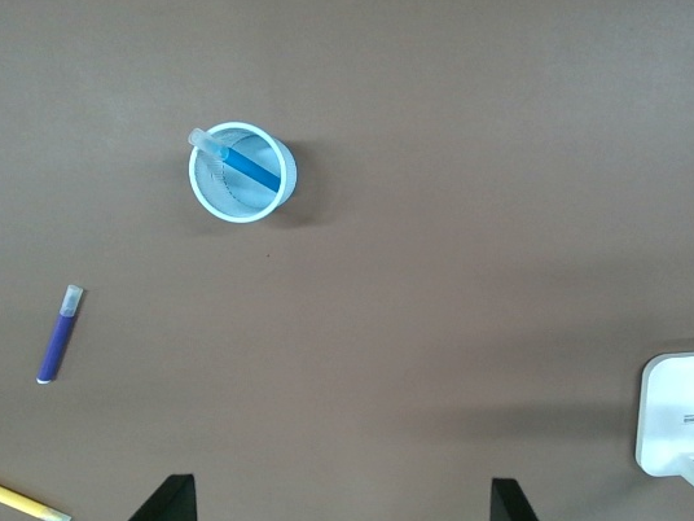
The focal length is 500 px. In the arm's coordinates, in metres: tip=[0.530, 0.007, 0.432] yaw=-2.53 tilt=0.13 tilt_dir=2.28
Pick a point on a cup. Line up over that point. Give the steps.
Cup: at (211, 196)
Going straight down, the gripper lands at: (363, 269)
Gap right in the image: about -0.147 m
Gap up in the image: about 0.087 m
Image right, in the arm's axes = (cos(yaw), sin(yaw)) = (cos(-2.53), sin(-2.53)) = (-0.819, -0.574)
Image up, in the arm's axes = (-sin(yaw), cos(yaw)) = (0.574, -0.819)
Move = gap right * image right + gap up * image up = -0.147 * (-0.819, -0.574) + 0.087 * (0.574, -0.819) = (0.170, 0.013) m
New position = tip + move = (0.530, 0.007) + (0.170, 0.013) = (0.700, 0.020) m
Length of the move = sqrt(0.170^2 + 0.013^2) = 0.170 m
Lined up before moving (within 0.02 m)? 0.170 >= 0.02, so no
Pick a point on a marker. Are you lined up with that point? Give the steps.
Marker: at (250, 169)
Going straight down, the gripper lands at: (363, 269)
Gap right in the image: about -0.108 m
Gap up in the image: about 0.112 m
Image right, in the arm's axes = (cos(yaw), sin(yaw)) = (cos(-2.53), sin(-2.53)) = (-0.819, -0.574)
Image up, in the arm's axes = (-sin(yaw), cos(yaw)) = (0.574, -0.819)
Move = gap right * image right + gap up * image up = -0.108 * (-0.819, -0.574) + 0.112 * (0.574, -0.819) = (0.153, -0.030) m
New position = tip + move = (0.530, 0.007) + (0.153, -0.030) = (0.683, -0.023) m
Length of the move = sqrt(0.153^2 + (-0.030)^2) = 0.156 m
Lined up (within 0.02 m)? 0.156 >= 0.02, so no
